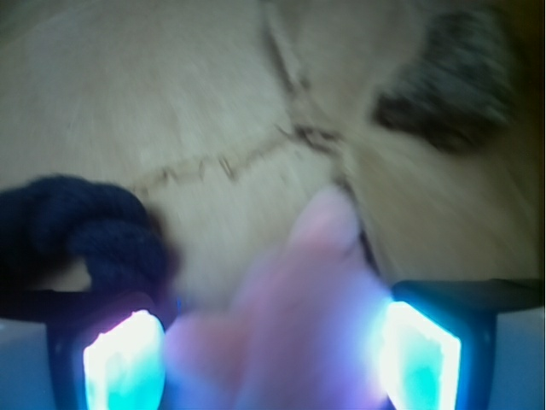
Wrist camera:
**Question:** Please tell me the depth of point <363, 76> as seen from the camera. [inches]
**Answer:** 3.1 inches.

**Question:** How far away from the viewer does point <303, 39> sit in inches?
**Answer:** 3.0 inches.

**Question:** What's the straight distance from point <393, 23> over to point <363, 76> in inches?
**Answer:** 0.9 inches.

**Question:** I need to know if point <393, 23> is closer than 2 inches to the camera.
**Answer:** No.

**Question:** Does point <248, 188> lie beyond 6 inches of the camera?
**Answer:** No.

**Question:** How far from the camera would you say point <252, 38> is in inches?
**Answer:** 3.2 inches.

